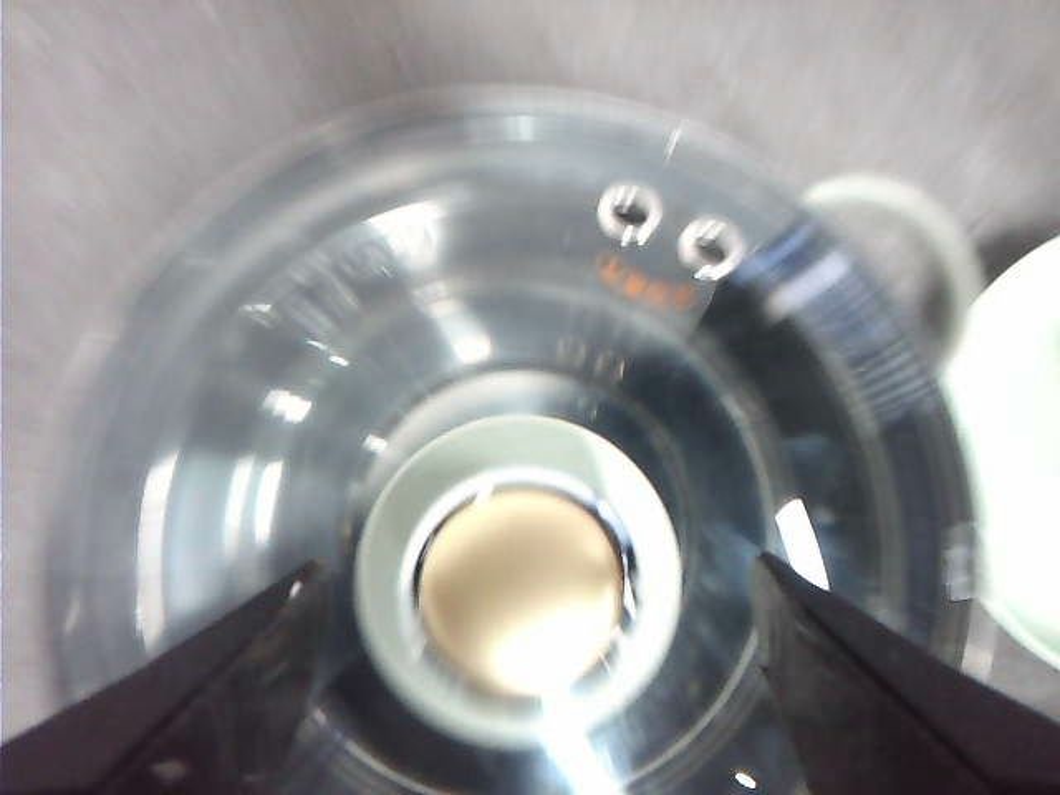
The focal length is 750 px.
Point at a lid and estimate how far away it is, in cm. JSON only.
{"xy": [497, 449], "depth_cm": 15.2}
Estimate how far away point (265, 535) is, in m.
0.270
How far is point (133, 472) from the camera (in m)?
0.204
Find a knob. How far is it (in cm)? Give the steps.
Location: (517, 577)
Edge pixels: (448, 518), (595, 664)
Size in the image = sqrt((595 - 448)^2 + (664 - 518)^2) = 207 px
Actual size: about 3.8 cm
Distance = focal length * actual size / size in the image = 750 * 3.8 / 207 = 13.8 cm
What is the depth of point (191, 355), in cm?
20.8
